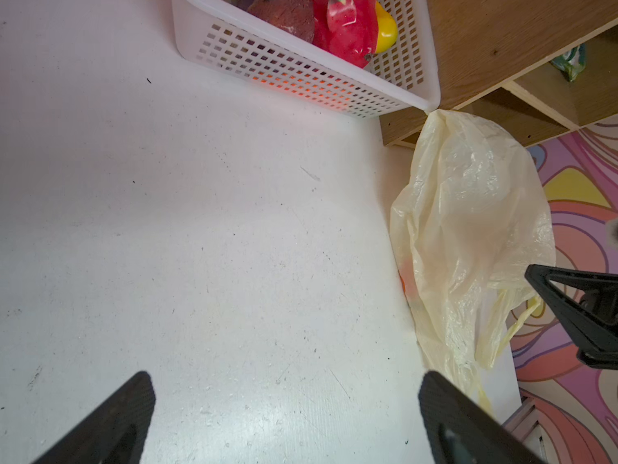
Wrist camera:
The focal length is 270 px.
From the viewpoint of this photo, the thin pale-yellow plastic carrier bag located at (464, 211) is 38 centimetres away.
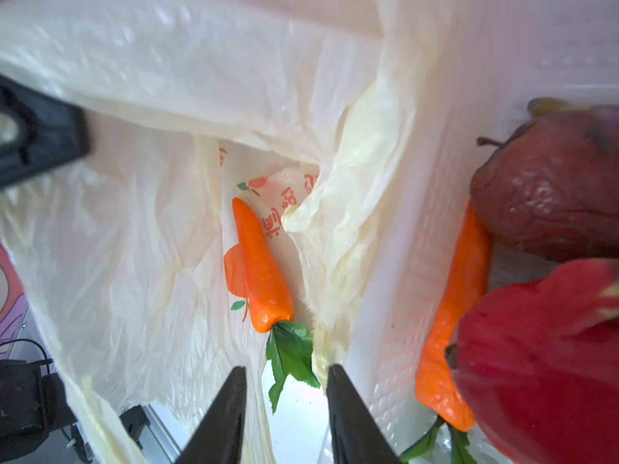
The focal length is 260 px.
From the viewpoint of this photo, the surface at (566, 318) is 10 centimetres away.
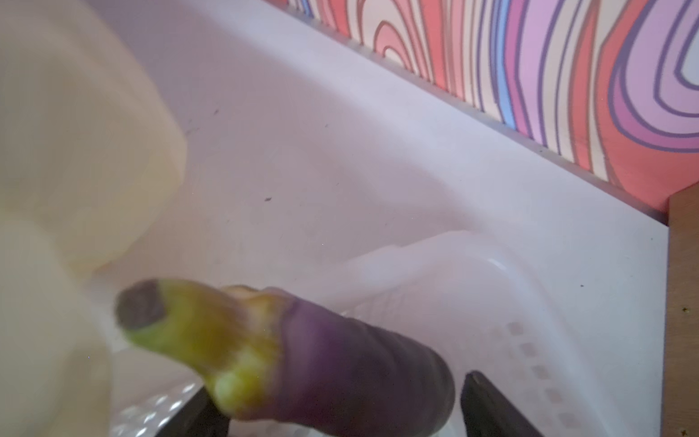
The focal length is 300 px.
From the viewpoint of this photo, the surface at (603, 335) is 26 centimetres away.
